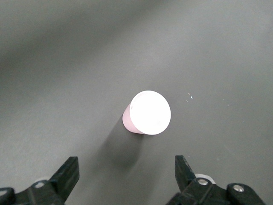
Which way is the cup at 147,114 from the gripper, left or right? Use a full sentence.
Answer:
From the hand's current position, the cup at 147,114 is to the right.
In gripper-forward terms, how far away is the cup at 147,114 from the tips? A rough figure will do. Use a full sentence.
Answer:
The forward offset of the cup at 147,114 from the gripper's fingertips along the tool axis is 121 mm.
